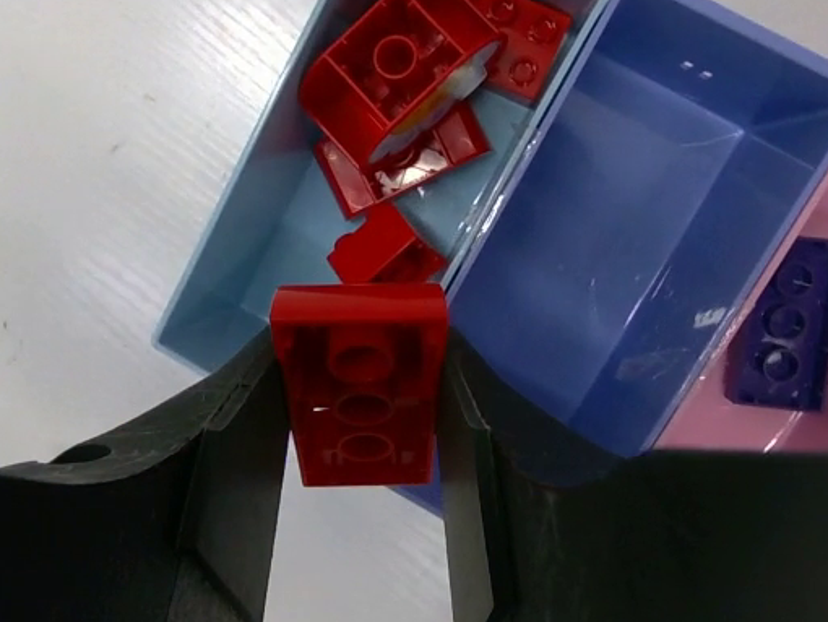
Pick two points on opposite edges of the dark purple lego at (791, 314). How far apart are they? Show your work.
Physical size ≈ 6.3 cm
Edge pixels: (773, 406), (807, 239)
Apparent size = sqrt((807 - 773)^2 + (406 - 239)^2) = 170 px
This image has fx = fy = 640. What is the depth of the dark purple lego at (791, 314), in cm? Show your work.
Distance = focal length * physical size / apparent size = 640 * 6.3 / 170 = 23.7 cm
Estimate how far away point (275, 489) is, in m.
0.119
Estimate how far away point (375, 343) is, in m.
0.122
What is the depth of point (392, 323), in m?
0.119
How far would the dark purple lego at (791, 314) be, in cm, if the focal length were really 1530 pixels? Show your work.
Distance = focal length * physical size / apparent size = 1530 * 6.3 / 170 = 56.7 cm
